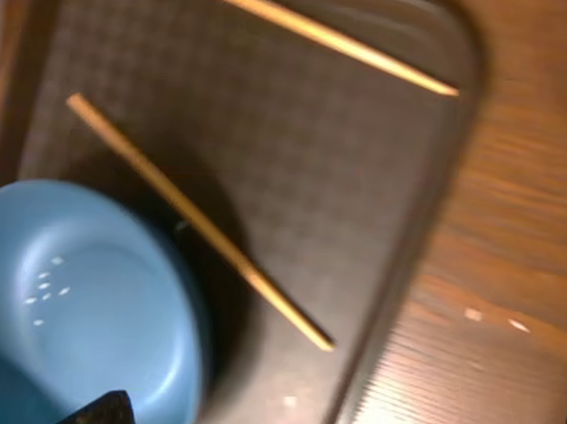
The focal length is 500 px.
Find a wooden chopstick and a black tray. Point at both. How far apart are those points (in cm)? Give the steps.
Wooden chopstick: at (90, 114), depth ~ 33.4 cm
Black tray: at (303, 143), depth ~ 29.9 cm
Difference in the image plane ~ 15.2 cm
Depth difference = 33.4 - 29.9 = 3.5 cm
Distance = sqrt(difference in the image plane**2 + depth difference**2) = sqrt(15.2**2 + 3.5**2) = 15.6 cm
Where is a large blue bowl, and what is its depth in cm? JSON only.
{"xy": [63, 319], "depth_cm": 35.2}
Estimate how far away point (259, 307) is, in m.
0.316
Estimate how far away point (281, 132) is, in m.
0.301
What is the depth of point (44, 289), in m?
0.351
